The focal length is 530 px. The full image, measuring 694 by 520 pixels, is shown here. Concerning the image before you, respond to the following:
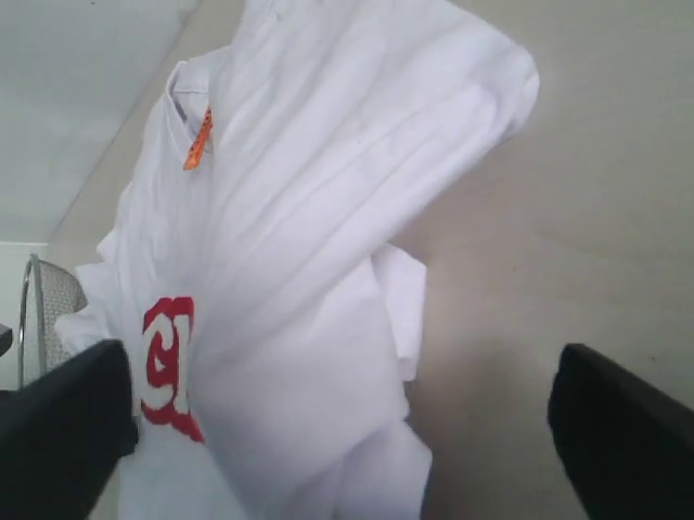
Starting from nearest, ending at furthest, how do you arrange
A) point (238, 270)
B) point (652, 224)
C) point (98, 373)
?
point (98, 373), point (652, 224), point (238, 270)

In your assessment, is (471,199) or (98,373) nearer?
(98,373)

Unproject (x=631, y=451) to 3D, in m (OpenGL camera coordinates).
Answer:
(0.043, -0.032, -0.080)

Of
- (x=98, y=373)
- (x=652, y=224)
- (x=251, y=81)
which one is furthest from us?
(x=251, y=81)

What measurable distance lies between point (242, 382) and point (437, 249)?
0.075 m

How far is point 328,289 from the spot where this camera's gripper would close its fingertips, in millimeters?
36

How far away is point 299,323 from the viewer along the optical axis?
0.490ft

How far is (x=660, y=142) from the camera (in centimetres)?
12.1

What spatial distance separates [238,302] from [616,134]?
10.7 cm

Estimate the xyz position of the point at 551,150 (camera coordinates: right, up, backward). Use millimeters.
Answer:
(55, 23, -144)

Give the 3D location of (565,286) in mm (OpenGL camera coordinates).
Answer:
(57, -13, -139)

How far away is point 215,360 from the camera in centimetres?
15.3

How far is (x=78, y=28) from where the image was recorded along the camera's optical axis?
0.408 m

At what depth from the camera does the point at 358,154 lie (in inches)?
5.91

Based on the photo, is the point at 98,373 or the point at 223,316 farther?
the point at 223,316

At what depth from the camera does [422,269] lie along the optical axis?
0.591ft

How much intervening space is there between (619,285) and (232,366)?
10.3 cm

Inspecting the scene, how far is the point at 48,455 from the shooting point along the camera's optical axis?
0.078 metres

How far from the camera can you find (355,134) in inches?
6.05

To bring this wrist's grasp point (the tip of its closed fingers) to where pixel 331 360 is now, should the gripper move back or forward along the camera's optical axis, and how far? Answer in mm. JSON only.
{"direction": "forward", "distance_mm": 28}

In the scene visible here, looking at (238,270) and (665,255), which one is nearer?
(665,255)

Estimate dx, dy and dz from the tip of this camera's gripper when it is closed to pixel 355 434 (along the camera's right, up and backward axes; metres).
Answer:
(0.003, -0.021, -0.023)

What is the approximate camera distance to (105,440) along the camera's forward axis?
3.75 inches

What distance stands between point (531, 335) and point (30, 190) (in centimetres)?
75.1

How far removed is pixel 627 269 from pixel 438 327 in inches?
2.55

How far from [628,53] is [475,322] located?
0.083 meters

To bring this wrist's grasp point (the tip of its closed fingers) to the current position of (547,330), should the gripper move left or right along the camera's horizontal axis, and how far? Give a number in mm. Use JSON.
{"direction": "right", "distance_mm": 54}
